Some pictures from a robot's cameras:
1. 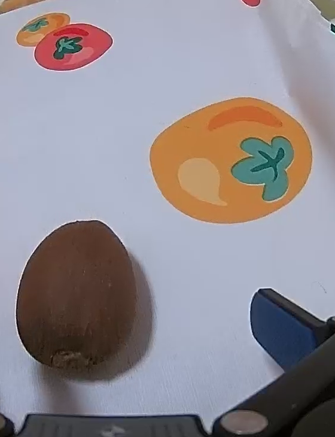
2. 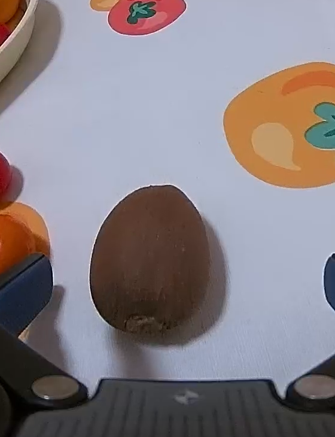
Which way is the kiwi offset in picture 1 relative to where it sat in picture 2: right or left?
left

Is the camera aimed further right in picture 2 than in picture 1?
no

